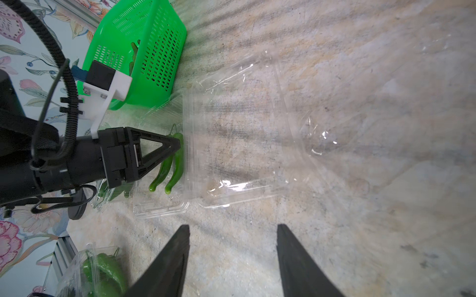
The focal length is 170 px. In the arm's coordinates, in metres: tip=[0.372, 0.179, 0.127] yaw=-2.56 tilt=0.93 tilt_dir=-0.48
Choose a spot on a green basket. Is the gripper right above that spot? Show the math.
Green basket: at (151, 87)
Going straight down, the gripper lands at: (289, 219)
Error right in the picture ≈ -0.225 m
Error up in the picture ≈ 0.211 m
Picture right, in the arm's axes = (cos(yaw), sin(yaw)) = (cos(-2.56), sin(-2.56)) = (-0.836, -0.549)
Picture up, in the arm's axes = (-sin(yaw), cos(yaw)) = (0.549, -0.836)
Move = error right × picture right + error up × picture up = -0.225 × (-0.836, -0.549) + 0.211 × (0.549, -0.836) = (0.304, -0.053) m
Goal = tip + move = (0.372, 0.179) + (0.304, -0.053) = (0.676, 0.126) m
Length of the move = √(0.304² + (-0.053)²) = 0.309 m
Lined up (within 0.02 m)? 0.309 ≥ 0.02, so no
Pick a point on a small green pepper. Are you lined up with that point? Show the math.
Small green pepper: at (176, 177)
Going straight down, the gripper lands at: (289, 219)
Error right in the picture ≈ -0.186 m
Error up in the picture ≈ 0.053 m
Picture right, in the arm's axes = (cos(yaw), sin(yaw)) = (cos(-2.56), sin(-2.56)) = (-0.836, -0.549)
Picture up, in the arm's axes = (-sin(yaw), cos(yaw)) = (0.549, -0.836)
Move = error right × picture right + error up × picture up = -0.186 × (-0.836, -0.549) + 0.053 × (0.549, -0.836) = (0.185, 0.058) m
Goal = tip + move = (0.372, 0.179) + (0.185, 0.058) = (0.557, 0.237) m
Length of the move = √(0.185² + 0.058²) = 0.194 m
Lined up (within 0.02 m)? 0.194 ≥ 0.02, so no
